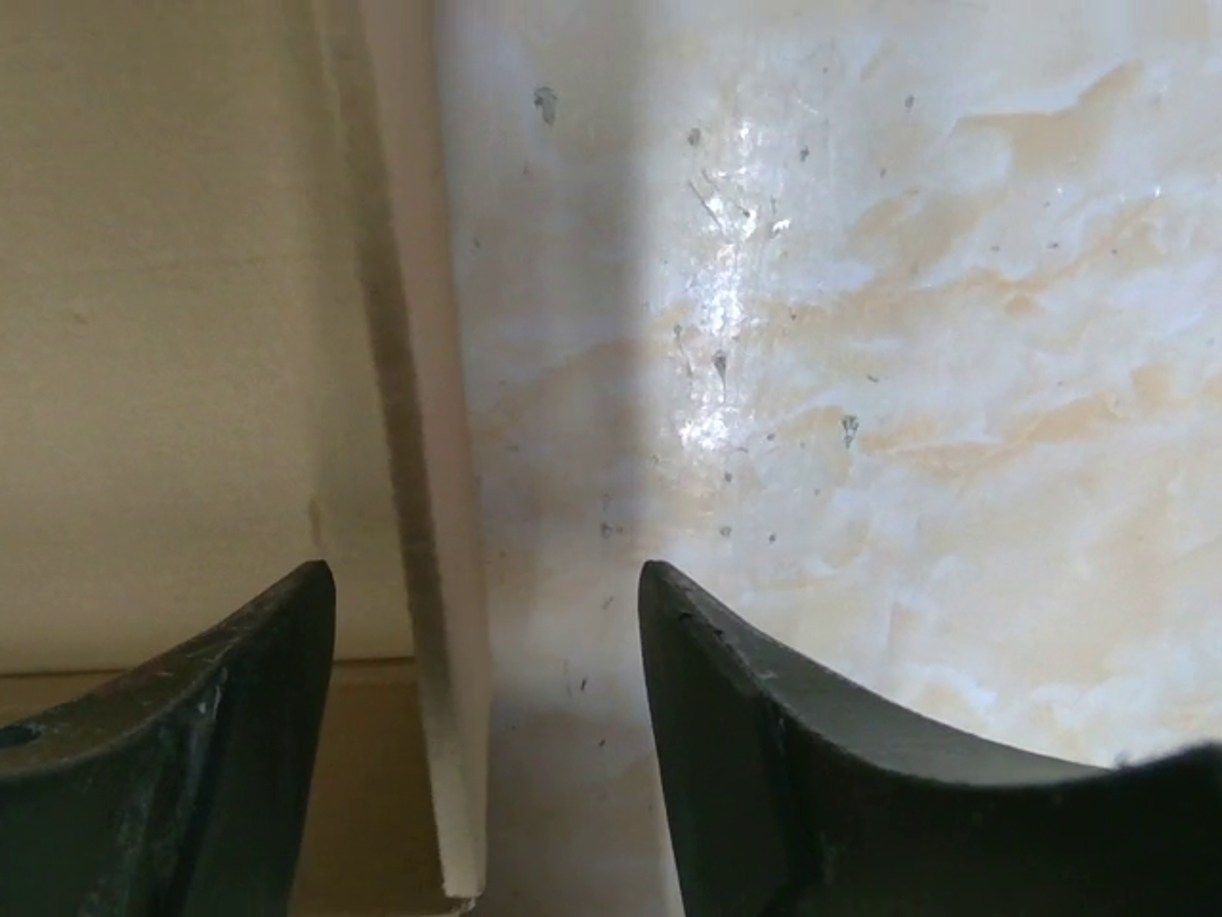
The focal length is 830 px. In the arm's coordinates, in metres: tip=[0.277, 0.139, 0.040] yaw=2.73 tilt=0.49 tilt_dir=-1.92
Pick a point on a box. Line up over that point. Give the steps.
Box: pixel (83, 377)
Going straight down, the gripper lands at: (491, 530)
Error right in the picture ≈ -0.080 m
Error up in the picture ≈ 0.030 m
Picture right, in the arm's axes = (cos(yaw), sin(yaw)) = (cos(2.73), sin(2.73)) = (-0.916, 0.400)
Picture up, in the arm's axes = (-sin(yaw), cos(yaw)) = (-0.400, -0.916)
Move = error right × picture right + error up × picture up = -0.080 × (-0.916, 0.400) + 0.030 × (-0.400, -0.916) = (0.061, -0.059) m
New position = tip + move = (0.277, 0.139) + (0.061, -0.059) = (0.338, 0.080) m
Distance to move = √(0.061² + (-0.059)²) = 0.085 m
Lined up before moving (within 0.02 m)? 0.085 ≥ 0.02, so no
